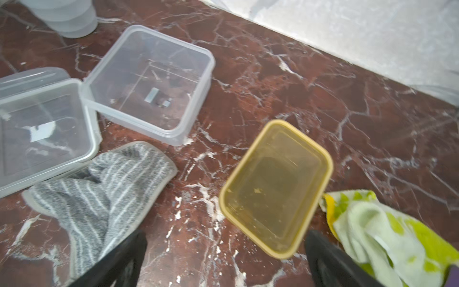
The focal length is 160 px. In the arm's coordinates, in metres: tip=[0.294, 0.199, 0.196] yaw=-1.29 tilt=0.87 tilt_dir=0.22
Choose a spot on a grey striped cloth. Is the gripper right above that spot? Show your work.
Grey striped cloth: at (99, 201)
Spot straight below the gripper: (216, 224)
Offset right in the image ≈ -0.159 m
Offset up in the image ≈ 0.027 m
Image right, in the arm's axes = (cos(yaw), sin(yaw)) = (cos(-1.29), sin(-1.29)) = (0.277, -0.961)
Image up, in the arm's axes = (-sin(yaw), cos(yaw)) = (0.961, 0.277)
Move = offset right · image right + offset up · image up = -0.159 · (0.277, -0.961) + 0.027 · (0.961, 0.277) = (-0.018, 0.160) m
Goal = tip + move = (0.294, 0.199) + (-0.018, 0.160) = (0.276, 0.359) m
Distance to move = √((-0.018)² + 0.160²) = 0.161 m
Lined up (within 0.02 m)? 0.161 ≥ 0.02, so no
